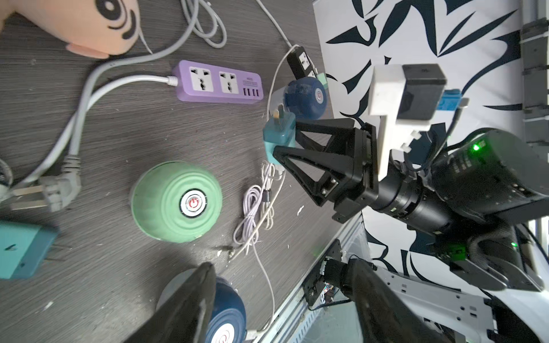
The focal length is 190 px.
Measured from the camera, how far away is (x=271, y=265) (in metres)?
0.426

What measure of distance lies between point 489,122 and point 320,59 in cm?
47.9

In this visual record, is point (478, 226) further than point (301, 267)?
No

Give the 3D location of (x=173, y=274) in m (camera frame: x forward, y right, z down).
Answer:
(0.286, -0.159, 0.153)

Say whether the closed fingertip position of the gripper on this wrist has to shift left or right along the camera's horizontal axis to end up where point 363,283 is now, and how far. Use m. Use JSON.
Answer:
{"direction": "right", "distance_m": 0.036}

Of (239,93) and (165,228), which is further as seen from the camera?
(239,93)

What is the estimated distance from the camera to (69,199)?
19.7 centimetres

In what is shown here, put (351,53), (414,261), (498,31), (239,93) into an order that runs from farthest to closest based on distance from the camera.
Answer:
(414,261) → (351,53) → (498,31) → (239,93)

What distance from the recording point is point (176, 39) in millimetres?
305

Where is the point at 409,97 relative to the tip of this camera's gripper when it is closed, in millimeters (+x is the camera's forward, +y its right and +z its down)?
(39, 90, -95)

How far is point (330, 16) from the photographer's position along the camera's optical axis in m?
0.649

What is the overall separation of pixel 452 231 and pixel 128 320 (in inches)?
15.54

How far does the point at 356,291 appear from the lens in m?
0.090

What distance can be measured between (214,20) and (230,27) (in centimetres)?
6.1

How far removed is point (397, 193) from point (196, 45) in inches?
14.47

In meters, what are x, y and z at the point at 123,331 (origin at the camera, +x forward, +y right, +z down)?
(0.242, -0.197, 0.197)

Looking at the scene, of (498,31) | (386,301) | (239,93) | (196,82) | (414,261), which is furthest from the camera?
(414,261)

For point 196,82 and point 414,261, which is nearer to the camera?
point 196,82

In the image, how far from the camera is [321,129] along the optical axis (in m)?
0.217

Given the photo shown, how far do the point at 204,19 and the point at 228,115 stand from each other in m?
0.160

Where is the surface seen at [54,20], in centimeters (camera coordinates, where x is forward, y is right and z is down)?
(16.7, -19.7, -11.8)

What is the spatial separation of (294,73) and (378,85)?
1.333 feet

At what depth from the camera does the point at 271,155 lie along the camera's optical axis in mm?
210

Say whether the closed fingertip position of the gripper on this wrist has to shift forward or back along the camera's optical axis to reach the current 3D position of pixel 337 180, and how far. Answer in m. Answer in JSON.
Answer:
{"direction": "forward", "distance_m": 0.078}

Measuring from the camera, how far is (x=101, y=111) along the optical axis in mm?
237

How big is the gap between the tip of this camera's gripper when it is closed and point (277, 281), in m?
0.392

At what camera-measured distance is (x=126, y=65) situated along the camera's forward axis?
257mm
